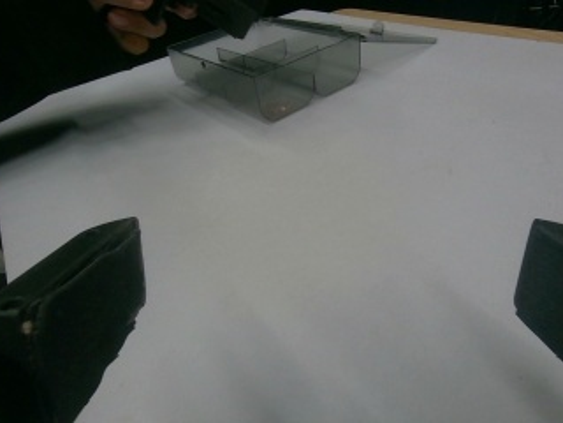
**Question:** Which is closer to the camera if you compare the point at <136, 127> and the point at <296, 138>?
**Answer:** Going with the point at <296, 138>.

**Question:** Let me know the depth of the point at <37, 57>. Answer in metres.
**Answer:** About 0.339 m from the camera.

**Question:** From this vantage point, how far off is the point at <13, 192>? Answer in metres.
**Answer:** It's 0.313 m away.

**Question:** Tell me how far into the scene the point at <116, 182> sits, measured from the camera. Answer in metres.
**Answer:** Around 0.299 m.

**Question:** What's the z-distance of the point at <294, 319> from the camera? Answer in metres.
**Answer:** 0.175 m from the camera.

